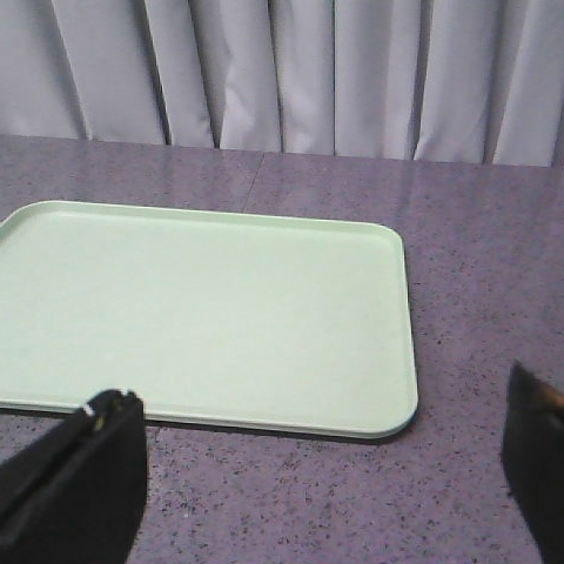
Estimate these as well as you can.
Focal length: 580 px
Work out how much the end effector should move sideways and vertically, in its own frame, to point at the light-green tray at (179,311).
left: 108 mm / down: 122 mm
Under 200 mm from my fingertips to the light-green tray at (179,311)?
no
